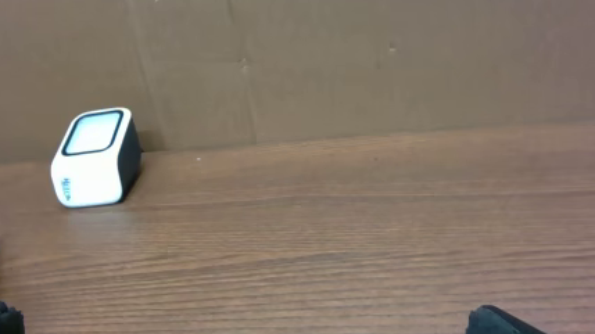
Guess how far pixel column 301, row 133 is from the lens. Around 0.645 m.
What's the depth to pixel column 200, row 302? The camera is 0.373 m from pixel column 200, row 302.
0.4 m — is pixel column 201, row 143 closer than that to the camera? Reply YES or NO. NO
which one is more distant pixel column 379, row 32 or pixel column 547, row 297 I'd go with pixel column 379, row 32.
